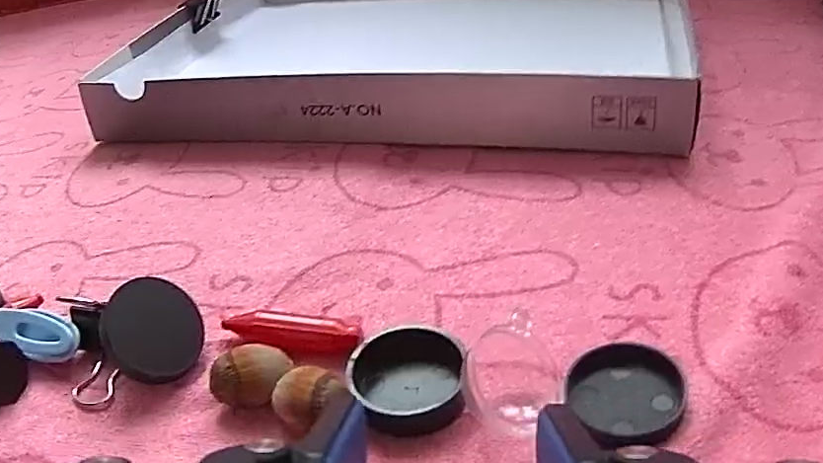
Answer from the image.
Which half of the photo, left or right, would you crop off to get rid of the black disc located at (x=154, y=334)? left
If a detector's box slid from the black round cap located at (x=407, y=374) onto the black disc by mistake, did it slide left or right? left
